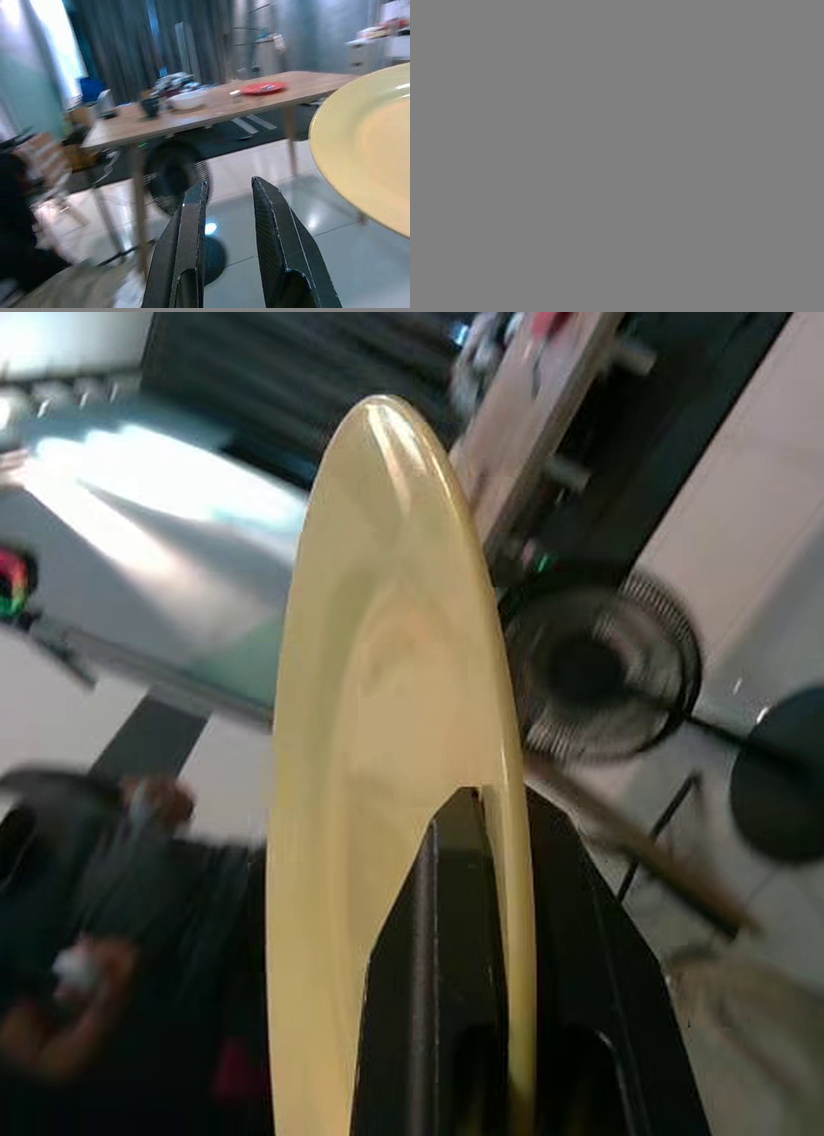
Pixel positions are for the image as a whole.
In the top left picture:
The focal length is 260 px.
Along the camera's viewing axis, the red plate near column 259, row 87 is forty-three inches out.
The dark cup near column 150, row 106 appears at a camera distance of thirty-seven inches.
The wooden worktop near column 211, row 109 appears at a camera distance of thirty-seven inches.
